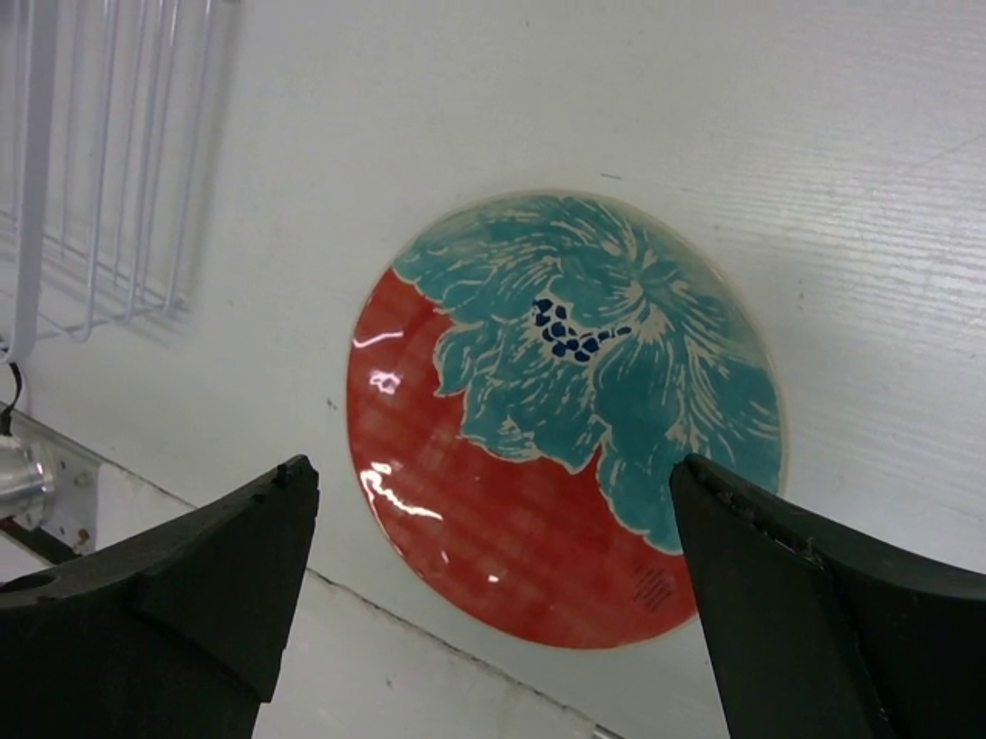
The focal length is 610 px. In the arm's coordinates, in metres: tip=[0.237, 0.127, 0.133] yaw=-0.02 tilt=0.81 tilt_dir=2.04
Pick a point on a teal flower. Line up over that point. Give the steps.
Teal flower: at (563, 416)
Spot straight below the gripper: (630, 385)
Offset right in the image ≈ -0.032 m
Offset up in the image ≈ -0.017 m
Image right, in the arm's axes = (cos(yaw), sin(yaw)) = (cos(-0.02), sin(-0.02)) = (1.000, -0.020)
Image up, in the arm's axes = (-sin(yaw), cos(yaw)) = (0.020, 1.000)
Move = offset right · image right + offset up · image up = -0.032 · (1.000, -0.020) + (-0.017) · (0.020, 1.000) = (-0.032, -0.016) m
Target = tip + move = (0.237, 0.127) + (-0.032, -0.016) = (0.205, 0.111) m
Length of the move = √((-0.032)² + (-0.016)²) = 0.036 m
Lined up before the move (within 0.02 m)? 0.036 ≥ 0.02, so no
